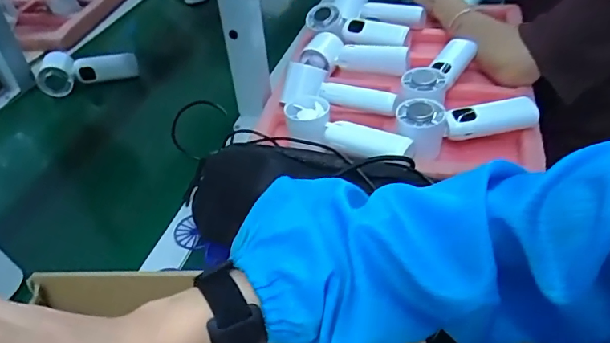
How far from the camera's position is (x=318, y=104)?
1.964 ft

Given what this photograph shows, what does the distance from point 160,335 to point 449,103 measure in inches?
20.39

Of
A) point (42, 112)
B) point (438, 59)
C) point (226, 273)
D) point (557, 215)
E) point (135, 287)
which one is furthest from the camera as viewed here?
point (42, 112)

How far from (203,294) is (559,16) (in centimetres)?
57.3

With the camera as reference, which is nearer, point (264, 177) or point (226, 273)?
point (226, 273)

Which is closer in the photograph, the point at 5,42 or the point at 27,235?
the point at 5,42

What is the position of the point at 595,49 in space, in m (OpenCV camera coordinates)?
(0.358, -0.150, 0.622)

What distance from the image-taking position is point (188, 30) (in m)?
1.307

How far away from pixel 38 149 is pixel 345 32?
0.576 meters

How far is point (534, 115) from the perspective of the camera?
0.563m

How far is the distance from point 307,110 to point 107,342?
15.46 inches

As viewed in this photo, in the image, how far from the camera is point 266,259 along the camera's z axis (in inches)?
12.17

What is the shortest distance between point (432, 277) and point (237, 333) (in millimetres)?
124

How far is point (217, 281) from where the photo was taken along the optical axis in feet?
1.034

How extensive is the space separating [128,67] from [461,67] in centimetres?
51.8

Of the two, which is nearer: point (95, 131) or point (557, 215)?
point (557, 215)

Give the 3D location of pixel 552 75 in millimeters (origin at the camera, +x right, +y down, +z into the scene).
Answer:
(309, -120, 625)

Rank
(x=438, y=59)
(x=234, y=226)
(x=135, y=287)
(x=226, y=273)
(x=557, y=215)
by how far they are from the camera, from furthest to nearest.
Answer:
(x=438, y=59) → (x=234, y=226) → (x=135, y=287) → (x=226, y=273) → (x=557, y=215)

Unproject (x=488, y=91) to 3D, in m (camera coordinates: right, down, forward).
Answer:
(0.239, -0.105, 0.651)

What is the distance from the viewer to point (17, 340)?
8.84 inches

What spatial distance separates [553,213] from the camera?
0.957 feet

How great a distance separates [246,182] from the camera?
18.54 inches

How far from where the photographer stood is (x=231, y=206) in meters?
0.452
